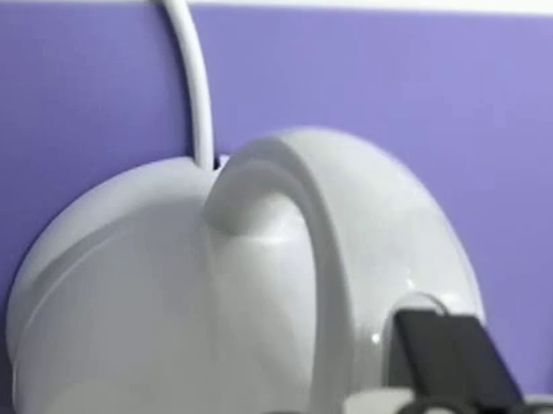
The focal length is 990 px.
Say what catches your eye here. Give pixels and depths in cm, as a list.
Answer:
- kettle [124,358]: 26.8 cm

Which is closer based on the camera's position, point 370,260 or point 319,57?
point 370,260

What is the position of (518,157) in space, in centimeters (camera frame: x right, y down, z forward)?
(9.2, -1.8, 37.7)

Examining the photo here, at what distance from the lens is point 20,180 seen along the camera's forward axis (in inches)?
13.03

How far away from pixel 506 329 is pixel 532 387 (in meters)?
0.039

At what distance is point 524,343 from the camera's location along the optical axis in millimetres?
423

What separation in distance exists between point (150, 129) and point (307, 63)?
2.27 inches

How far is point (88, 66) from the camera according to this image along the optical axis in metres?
0.319

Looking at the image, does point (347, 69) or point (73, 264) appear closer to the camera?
point (73, 264)

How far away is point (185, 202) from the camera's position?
1.045 feet

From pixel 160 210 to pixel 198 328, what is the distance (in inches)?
2.59

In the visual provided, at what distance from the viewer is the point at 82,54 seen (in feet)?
1.040

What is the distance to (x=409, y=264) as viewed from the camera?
0.196 m

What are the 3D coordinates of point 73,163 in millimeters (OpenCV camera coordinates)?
(-68, -14, 333)

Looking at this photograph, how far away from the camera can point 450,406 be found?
0.129 m

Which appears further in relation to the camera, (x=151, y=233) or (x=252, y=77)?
(x=252, y=77)

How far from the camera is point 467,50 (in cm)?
35.0

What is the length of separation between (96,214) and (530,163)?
0.166m
